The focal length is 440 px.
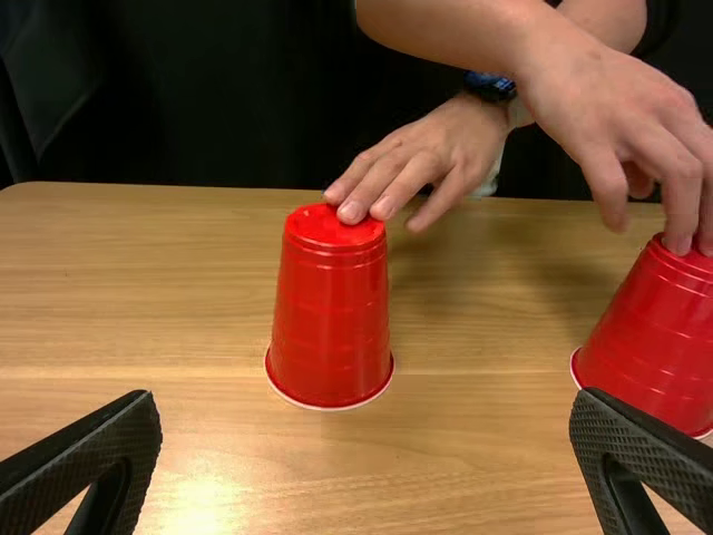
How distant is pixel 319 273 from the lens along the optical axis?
9.27 inches

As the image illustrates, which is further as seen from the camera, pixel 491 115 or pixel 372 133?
pixel 372 133

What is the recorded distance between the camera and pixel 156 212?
51.9cm

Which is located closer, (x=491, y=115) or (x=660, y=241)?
(x=660, y=241)

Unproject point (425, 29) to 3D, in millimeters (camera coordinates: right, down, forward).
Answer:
(50, -183, 336)

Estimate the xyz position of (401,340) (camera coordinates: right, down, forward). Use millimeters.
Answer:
(33, 60, 350)

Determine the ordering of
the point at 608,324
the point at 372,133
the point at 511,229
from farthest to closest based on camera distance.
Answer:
the point at 372,133, the point at 511,229, the point at 608,324

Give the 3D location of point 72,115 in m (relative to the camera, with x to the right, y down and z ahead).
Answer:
(-0.417, -0.218, 0.626)

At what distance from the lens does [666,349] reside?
10.47 inches

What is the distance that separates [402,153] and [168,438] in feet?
0.77

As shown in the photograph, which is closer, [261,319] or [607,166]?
[607,166]

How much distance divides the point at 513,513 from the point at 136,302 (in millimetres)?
321

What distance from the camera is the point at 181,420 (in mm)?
270

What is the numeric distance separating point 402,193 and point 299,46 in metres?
0.44

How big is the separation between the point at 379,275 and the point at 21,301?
0.31 metres

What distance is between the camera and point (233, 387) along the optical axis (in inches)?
11.64

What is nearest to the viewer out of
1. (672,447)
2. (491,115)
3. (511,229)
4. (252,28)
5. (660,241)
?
(672,447)

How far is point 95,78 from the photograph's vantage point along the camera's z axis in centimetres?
60.1

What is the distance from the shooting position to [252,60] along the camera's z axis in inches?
24.19

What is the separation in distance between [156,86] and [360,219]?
1.699ft

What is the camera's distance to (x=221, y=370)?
1.011 ft

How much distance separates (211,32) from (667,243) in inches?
23.62

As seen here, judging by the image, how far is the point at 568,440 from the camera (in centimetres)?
27.6
